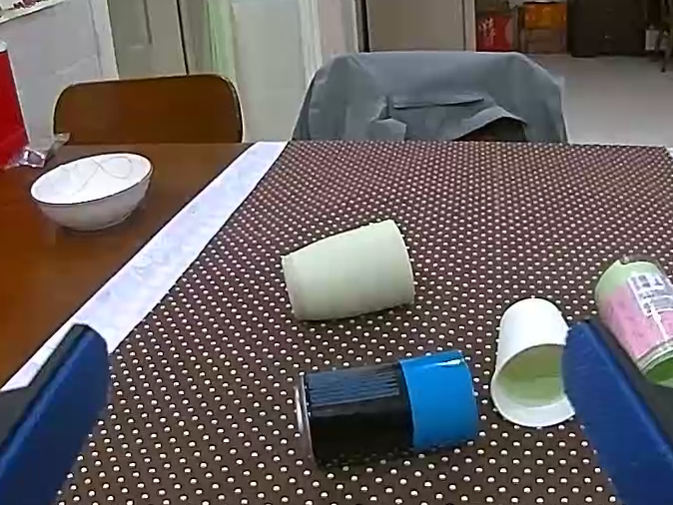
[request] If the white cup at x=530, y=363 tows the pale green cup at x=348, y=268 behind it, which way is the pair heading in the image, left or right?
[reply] right
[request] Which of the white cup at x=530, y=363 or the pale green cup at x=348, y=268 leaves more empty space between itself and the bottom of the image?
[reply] the pale green cup
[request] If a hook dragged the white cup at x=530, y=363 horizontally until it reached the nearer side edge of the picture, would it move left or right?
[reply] right
